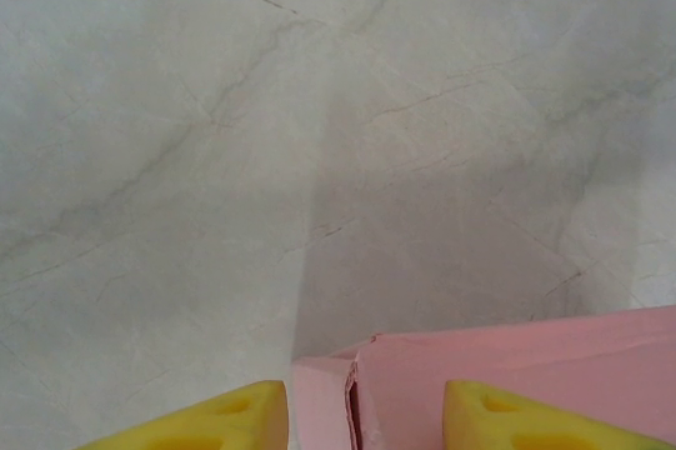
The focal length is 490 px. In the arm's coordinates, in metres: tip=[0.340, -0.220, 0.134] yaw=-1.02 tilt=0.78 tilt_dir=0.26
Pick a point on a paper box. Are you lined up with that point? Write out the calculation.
Paper box: at (567, 359)
Where the gripper would land if lowered vertically: (354, 405)
Offset right in the image ≈ 0.050 m
Offset up in the image ≈ 0.009 m
Image right, in the arm's axes = (cos(yaw), sin(yaw)) = (cos(-1.02), sin(-1.02)) = (0.523, -0.852)
Image up, in the arm's axes = (-sin(yaw), cos(yaw)) = (0.852, 0.523)
Move = offset right × image right + offset up × image up = 0.050 × (0.523, -0.852) + 0.009 × (0.852, 0.523) = (0.034, -0.038) m
Target = tip + move = (0.340, -0.220) + (0.034, -0.038) = (0.374, -0.258) m
Length of the move = √(0.034² + (-0.038)²) = 0.051 m
Lined up (within 0.02 m)? 0.051 ≥ 0.02, so no
